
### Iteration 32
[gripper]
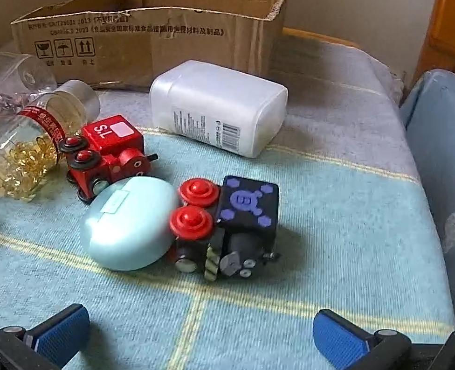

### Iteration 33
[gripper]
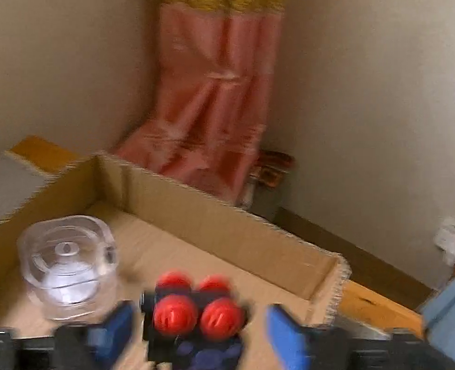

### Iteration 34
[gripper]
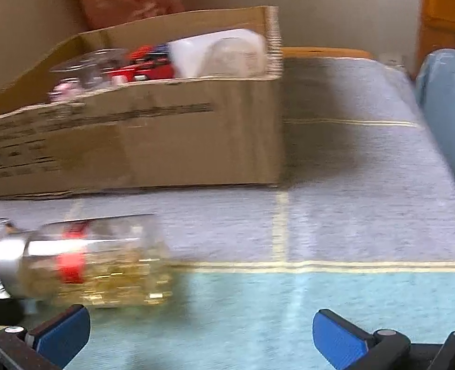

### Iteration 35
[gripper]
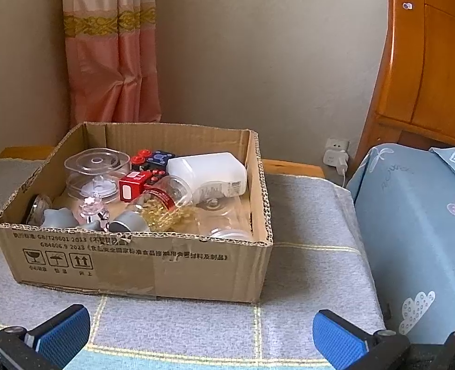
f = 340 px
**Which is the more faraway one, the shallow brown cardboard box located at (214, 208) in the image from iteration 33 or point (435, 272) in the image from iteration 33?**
point (435, 272) in the image from iteration 33

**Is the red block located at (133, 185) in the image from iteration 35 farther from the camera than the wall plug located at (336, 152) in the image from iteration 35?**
no

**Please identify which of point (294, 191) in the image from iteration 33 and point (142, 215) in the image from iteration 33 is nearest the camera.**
point (142, 215) in the image from iteration 33

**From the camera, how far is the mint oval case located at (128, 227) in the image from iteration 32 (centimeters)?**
15.8 centimeters

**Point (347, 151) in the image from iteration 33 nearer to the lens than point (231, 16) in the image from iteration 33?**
no

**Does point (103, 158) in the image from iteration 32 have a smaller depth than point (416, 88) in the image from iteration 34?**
yes

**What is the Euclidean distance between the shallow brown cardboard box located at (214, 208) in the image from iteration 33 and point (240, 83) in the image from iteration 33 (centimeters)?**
44.4 centimeters

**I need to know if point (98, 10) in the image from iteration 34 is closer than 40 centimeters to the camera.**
no

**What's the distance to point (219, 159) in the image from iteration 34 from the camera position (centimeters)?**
21.7 centimeters

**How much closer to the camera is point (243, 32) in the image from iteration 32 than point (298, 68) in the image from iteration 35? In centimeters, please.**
85.7 centimeters

